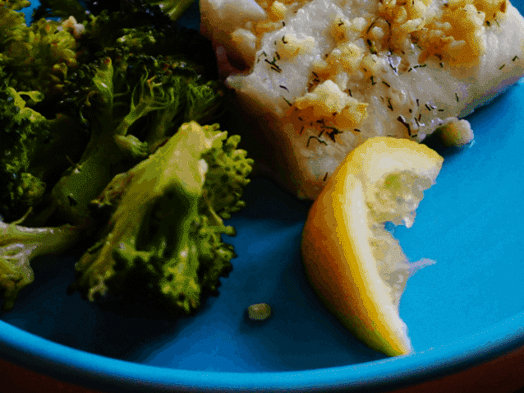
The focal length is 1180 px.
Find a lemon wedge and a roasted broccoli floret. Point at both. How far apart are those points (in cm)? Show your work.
Lemon wedge: pixel (364, 238), depth ≈ 33.5 cm
Roasted broccoli floret: pixel (167, 224), depth ≈ 33.1 cm
Gap in the image plane ≈ 5.5 cm
Depth gap = 33.5 - 33.1 = 0.4 cm
Distance = √(gap in the image plane² + depth gap²) = √(5.5² + 0.4²) = 5.5 cm
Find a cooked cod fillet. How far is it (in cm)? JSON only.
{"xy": [354, 24], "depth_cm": 38.3}
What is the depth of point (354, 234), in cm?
33.4
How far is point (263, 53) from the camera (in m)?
0.376
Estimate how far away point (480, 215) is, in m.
0.367
